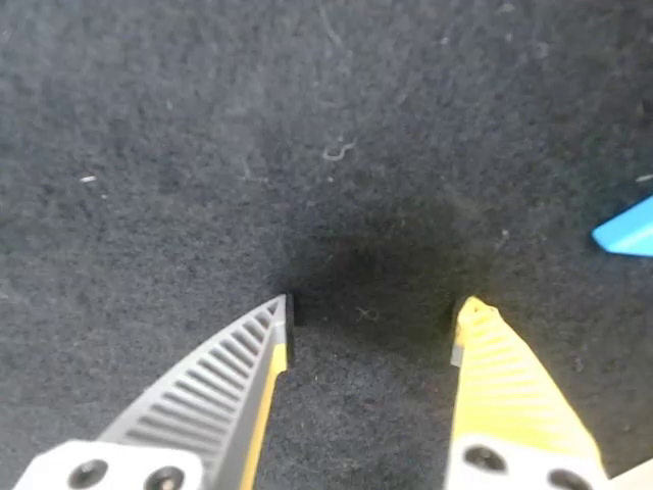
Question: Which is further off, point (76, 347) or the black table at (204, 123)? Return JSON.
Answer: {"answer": "point (76, 347)"}

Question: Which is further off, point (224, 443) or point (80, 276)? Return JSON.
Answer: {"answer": "point (80, 276)"}

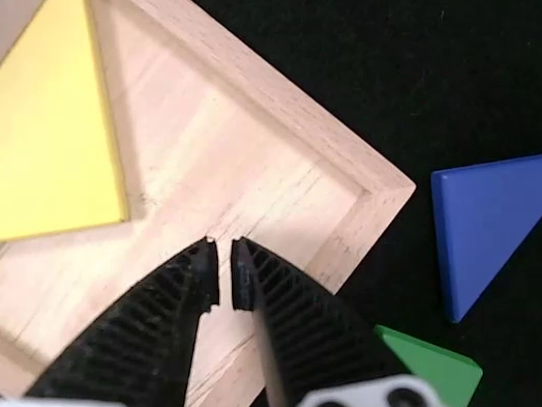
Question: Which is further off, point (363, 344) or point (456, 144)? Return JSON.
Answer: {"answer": "point (456, 144)"}

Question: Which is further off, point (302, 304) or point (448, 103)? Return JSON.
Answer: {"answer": "point (448, 103)"}

